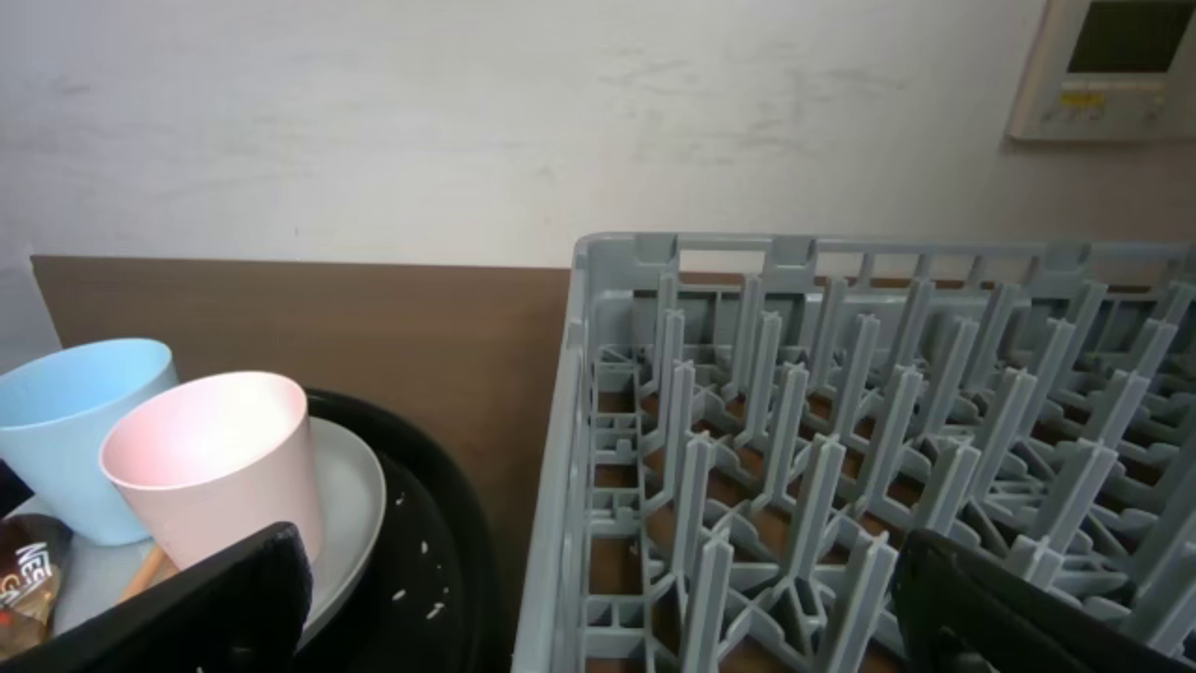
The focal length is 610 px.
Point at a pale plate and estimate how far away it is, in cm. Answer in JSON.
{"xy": [101, 567], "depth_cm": 28.7}
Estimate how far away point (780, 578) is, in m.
0.276
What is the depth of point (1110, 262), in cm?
42.9
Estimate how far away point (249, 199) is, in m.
0.615
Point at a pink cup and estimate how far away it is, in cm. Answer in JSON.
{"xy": [206, 457], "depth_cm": 28.2}
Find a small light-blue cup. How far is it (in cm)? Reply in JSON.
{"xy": [77, 389], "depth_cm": 30.5}
